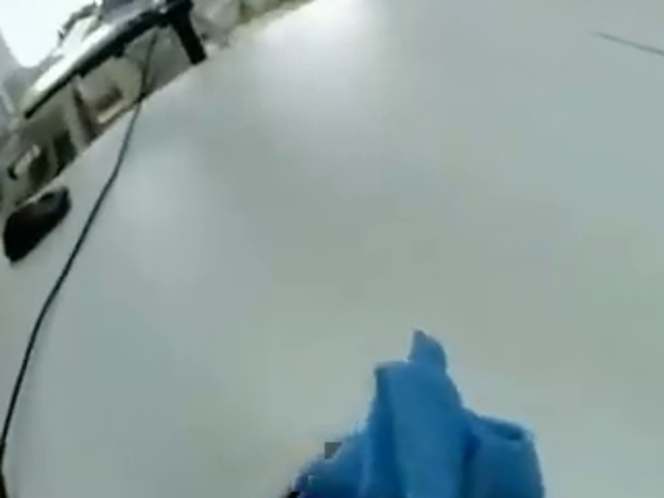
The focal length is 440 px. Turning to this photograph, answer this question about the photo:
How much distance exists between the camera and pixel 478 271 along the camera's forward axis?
18.2 cm

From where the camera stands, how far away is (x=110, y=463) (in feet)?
0.579

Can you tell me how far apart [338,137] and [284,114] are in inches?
3.06

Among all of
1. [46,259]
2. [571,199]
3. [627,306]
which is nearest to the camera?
[627,306]

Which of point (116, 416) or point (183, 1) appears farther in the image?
point (183, 1)

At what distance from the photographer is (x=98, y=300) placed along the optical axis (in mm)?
267

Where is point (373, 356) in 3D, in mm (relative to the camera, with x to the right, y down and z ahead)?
(16, 43, 170)

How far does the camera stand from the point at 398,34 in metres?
0.419

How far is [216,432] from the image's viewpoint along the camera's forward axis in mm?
170

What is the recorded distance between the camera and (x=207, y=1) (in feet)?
10.000

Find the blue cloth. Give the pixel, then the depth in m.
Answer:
(423, 443), 0.107 m

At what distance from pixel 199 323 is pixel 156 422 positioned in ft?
0.182

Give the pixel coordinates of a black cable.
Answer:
[65,271]

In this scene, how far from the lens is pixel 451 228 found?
20.4 centimetres

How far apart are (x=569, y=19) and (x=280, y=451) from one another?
46.4 centimetres

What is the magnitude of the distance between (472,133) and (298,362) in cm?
17.3

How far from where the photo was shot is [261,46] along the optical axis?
1.754ft

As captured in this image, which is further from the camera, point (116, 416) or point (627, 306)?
point (116, 416)

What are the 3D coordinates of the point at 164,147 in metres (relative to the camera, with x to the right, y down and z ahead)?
(-0.164, -0.102, 0.397)
